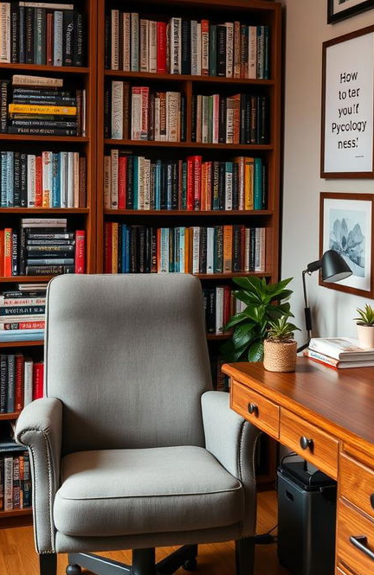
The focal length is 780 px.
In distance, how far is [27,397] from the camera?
125 inches

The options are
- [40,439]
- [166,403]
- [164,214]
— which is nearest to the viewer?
[40,439]

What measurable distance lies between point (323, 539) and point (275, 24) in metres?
2.09

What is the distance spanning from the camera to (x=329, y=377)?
232 cm

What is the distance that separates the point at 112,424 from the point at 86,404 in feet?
0.38

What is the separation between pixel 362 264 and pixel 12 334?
139cm

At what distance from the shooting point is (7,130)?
3.05 meters

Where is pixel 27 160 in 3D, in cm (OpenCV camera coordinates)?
(-63, -51, 307)

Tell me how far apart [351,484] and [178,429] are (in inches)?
39.2

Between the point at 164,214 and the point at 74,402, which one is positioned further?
the point at 164,214

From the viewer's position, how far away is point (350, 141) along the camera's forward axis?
282 centimetres

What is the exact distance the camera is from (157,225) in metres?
3.50

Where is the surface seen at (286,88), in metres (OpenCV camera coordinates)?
(0.43, -0.87, 3.36)

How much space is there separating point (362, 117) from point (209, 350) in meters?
1.29

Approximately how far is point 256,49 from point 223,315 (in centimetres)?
116

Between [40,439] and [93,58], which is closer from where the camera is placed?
[40,439]

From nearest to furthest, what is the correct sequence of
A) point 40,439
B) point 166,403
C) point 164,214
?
point 40,439
point 166,403
point 164,214

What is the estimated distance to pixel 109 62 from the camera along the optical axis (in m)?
3.12

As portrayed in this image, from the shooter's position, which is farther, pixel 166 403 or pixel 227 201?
pixel 227 201

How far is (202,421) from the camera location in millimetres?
2717

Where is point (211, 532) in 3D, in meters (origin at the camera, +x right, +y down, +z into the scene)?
(0.07, 0.72, 2.31)

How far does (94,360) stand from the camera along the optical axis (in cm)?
267

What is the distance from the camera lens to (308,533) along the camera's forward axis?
266cm
